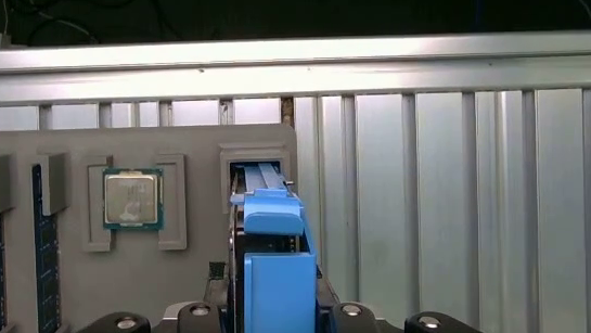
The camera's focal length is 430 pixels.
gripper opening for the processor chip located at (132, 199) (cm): 4
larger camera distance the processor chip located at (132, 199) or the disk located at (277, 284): processor chip
